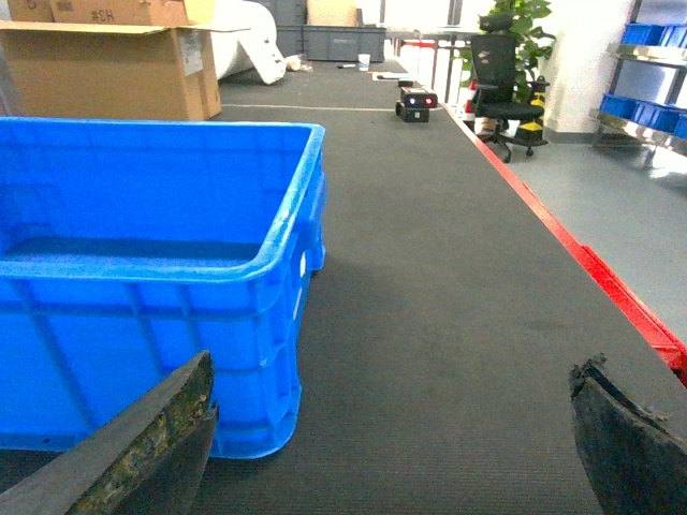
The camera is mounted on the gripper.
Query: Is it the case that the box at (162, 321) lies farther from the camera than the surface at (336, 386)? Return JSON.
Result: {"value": false}
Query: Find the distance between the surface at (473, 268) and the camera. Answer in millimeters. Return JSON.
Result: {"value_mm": 567}
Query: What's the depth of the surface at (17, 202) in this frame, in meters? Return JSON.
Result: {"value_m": 0.552}
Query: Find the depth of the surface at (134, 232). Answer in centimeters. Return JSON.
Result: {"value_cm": 57.1}
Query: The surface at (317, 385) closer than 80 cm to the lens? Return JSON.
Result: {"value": true}
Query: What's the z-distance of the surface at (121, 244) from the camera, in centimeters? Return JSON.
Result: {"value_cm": 56.6}
